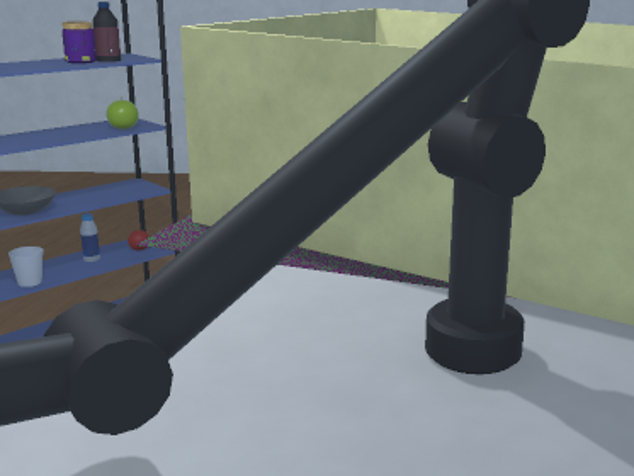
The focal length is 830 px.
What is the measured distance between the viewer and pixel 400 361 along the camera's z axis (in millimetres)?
646

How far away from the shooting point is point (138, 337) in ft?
1.590

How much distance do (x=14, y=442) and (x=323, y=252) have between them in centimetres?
39.8

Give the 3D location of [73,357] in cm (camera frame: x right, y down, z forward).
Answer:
(-13.5, 6.7, 47.6)

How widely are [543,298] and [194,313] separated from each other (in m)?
0.369

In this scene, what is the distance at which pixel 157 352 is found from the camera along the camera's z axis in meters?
0.487

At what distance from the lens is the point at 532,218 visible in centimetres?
72.6

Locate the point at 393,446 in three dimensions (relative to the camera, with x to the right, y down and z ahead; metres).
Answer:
(0.050, 0.136, 0.537)

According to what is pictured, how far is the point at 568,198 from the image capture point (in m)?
0.701

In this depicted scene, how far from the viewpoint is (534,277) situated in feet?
2.432

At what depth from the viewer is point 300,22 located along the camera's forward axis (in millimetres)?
1062

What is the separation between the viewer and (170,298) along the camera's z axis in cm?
49.7

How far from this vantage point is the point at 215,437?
55.2 centimetres

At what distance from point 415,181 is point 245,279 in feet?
1.040

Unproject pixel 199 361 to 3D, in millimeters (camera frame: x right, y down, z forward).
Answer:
(-90, 96, 653)
